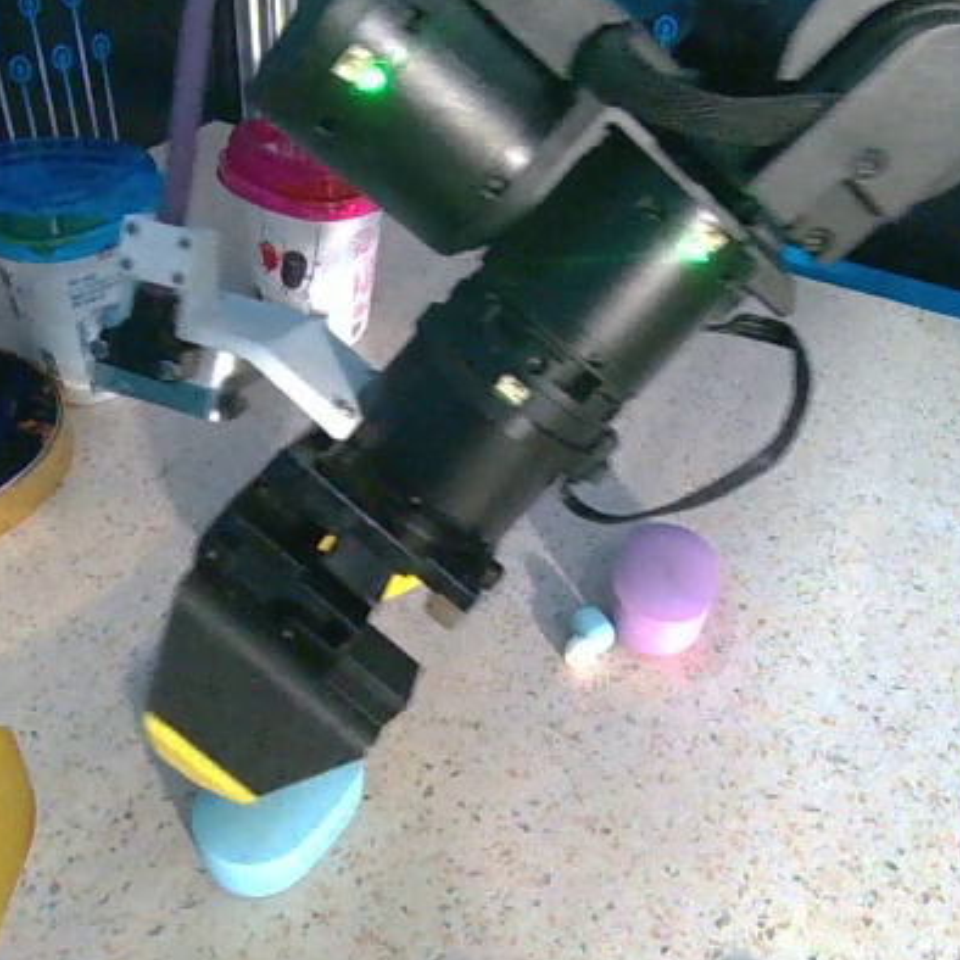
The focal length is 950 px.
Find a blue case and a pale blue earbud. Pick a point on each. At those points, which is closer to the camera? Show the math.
Blue case: at (271, 832), depth ~ 28.0 cm
Pale blue earbud: at (588, 634), depth ~ 36.7 cm
Compare the depths: 28.0 < 36.7
Answer: blue case
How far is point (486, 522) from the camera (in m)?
0.246
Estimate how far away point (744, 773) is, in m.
0.337
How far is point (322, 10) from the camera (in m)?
0.185
